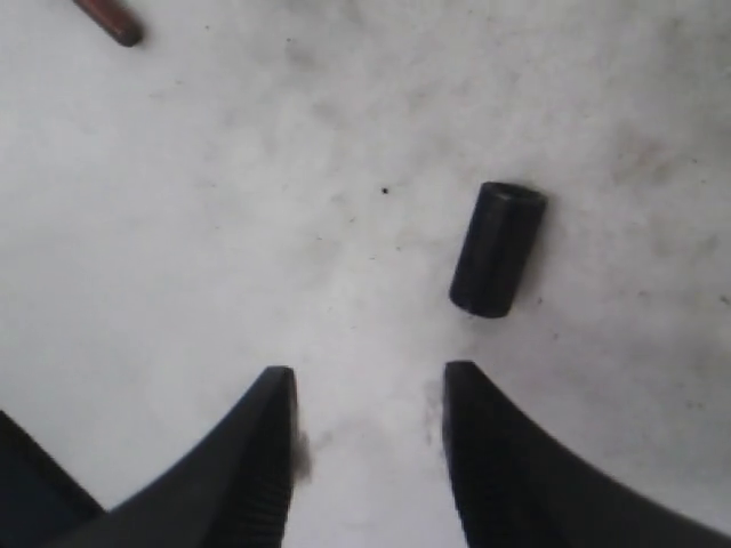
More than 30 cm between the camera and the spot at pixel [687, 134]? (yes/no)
No.
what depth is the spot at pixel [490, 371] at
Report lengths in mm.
About 170 mm.
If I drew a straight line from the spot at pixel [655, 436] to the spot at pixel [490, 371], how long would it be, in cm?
About 4.6 cm.
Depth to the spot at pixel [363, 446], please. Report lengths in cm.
About 19.6 cm.
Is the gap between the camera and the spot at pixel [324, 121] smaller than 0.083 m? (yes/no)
No.
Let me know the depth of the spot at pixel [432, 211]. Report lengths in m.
About 0.166 m.
